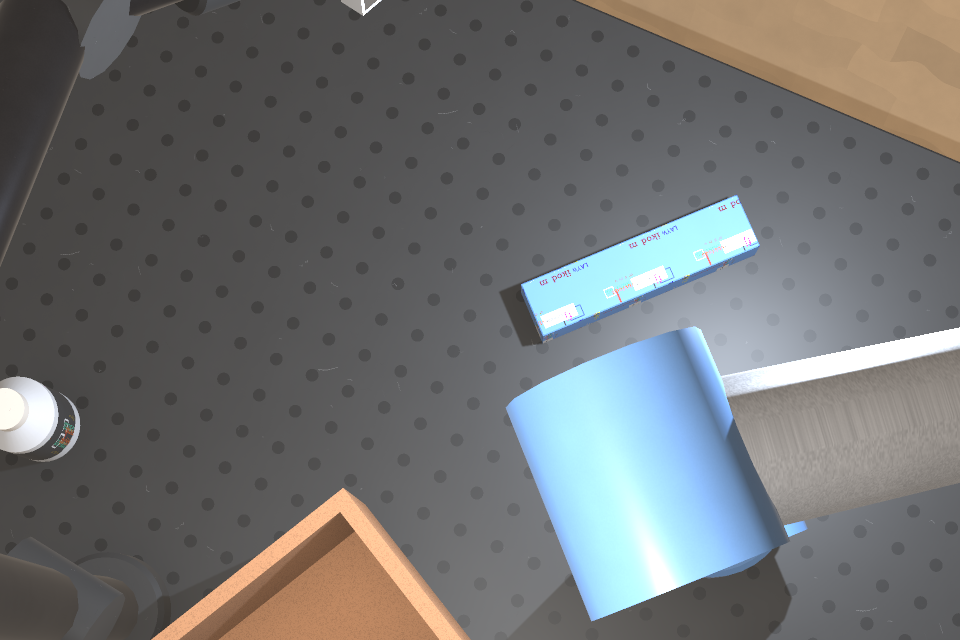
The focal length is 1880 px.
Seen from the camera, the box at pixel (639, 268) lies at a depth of 1.42 m.
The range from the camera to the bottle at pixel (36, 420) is 1.36 m.
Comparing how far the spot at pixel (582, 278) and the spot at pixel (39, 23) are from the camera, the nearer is the spot at pixel (39, 23).
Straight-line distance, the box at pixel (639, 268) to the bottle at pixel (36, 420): 0.46 m.
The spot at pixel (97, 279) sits 1.47 m from the camera.
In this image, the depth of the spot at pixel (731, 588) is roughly 1.42 m.
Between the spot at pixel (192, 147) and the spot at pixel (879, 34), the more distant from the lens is the spot at pixel (879, 34).
